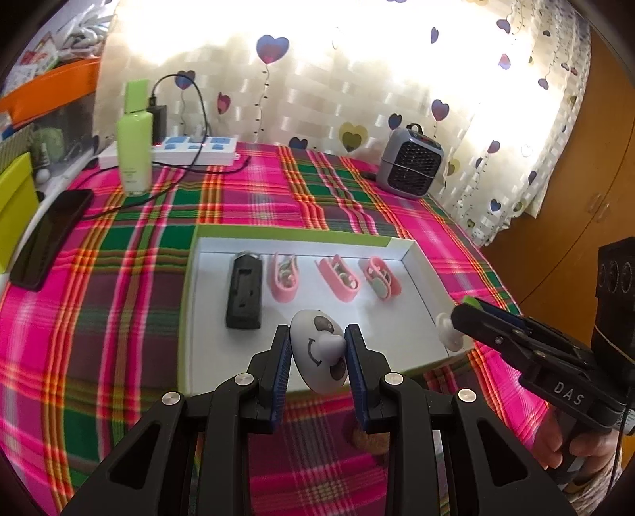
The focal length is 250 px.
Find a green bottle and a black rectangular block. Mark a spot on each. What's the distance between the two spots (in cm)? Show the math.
Green bottle: at (135, 155), depth ≈ 20.9 cm
Black rectangular block: at (244, 293), depth ≈ 17.9 cm
Offset across the image ≈ 22.6 cm
Depth offset = 20.9 - 17.9 = 3.0 cm
Distance = sqrt(offset across the image^2 + depth offset^2) = sqrt(22.6^2 + 3.0^2) = 22.8 cm
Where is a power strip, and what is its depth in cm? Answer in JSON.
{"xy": [194, 149], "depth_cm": 31.5}
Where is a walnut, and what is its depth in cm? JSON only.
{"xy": [371, 438], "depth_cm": 13.0}
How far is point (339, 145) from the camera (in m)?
0.54
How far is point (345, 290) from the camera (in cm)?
21.9
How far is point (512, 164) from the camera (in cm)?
61.1
